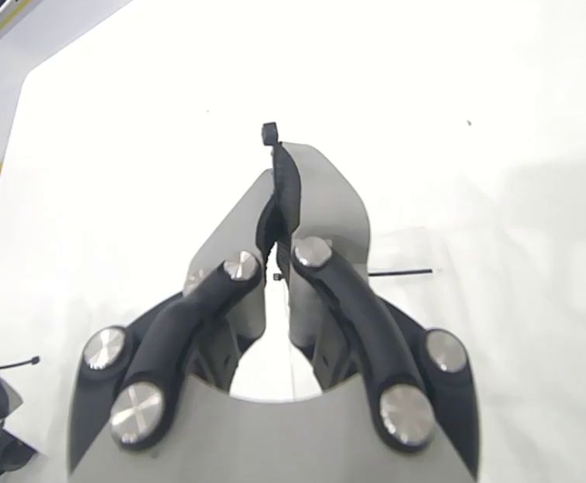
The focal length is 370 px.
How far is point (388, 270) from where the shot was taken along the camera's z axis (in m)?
0.233

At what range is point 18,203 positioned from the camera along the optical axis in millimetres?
575

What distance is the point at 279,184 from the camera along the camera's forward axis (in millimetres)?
104

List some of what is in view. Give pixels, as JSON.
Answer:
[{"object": "thin black zip tie", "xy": [268, 133]}]

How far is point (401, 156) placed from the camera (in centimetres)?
23.1

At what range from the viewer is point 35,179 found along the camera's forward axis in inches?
21.60

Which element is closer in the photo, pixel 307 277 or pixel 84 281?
pixel 307 277

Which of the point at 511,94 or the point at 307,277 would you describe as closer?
the point at 307,277

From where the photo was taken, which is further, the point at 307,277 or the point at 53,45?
the point at 53,45

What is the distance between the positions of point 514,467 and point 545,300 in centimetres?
8.2

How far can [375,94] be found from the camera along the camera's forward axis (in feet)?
0.796

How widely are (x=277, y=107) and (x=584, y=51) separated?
0.206m

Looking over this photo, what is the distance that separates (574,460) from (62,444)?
46.4 cm

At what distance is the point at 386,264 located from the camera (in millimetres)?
235

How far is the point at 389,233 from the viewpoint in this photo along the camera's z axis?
0.234 m

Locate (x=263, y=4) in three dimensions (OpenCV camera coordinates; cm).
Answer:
(-2.6, -23.6, 30.5)

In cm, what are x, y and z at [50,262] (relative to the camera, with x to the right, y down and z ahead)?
(-33.6, 2.5, 49.1)

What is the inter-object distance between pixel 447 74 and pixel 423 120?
0.033m
